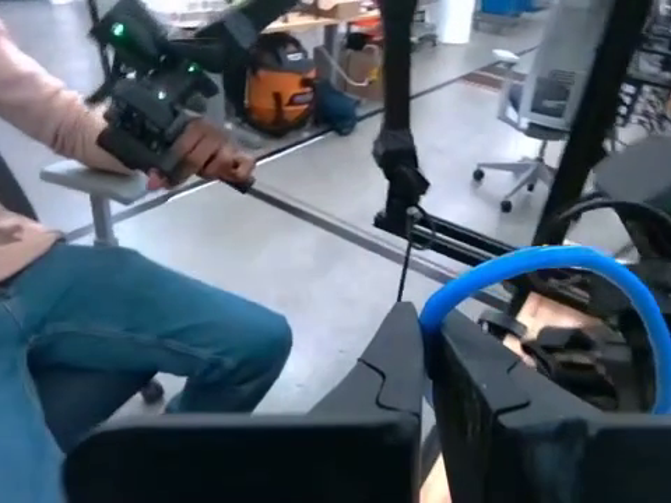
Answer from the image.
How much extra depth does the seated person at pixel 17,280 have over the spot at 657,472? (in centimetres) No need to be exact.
73 cm
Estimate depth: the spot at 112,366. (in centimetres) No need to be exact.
77 cm
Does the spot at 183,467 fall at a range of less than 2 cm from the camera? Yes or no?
no
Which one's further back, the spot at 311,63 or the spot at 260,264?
the spot at 311,63
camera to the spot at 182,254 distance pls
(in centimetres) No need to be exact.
203 cm
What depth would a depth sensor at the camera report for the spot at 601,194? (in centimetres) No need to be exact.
31 cm
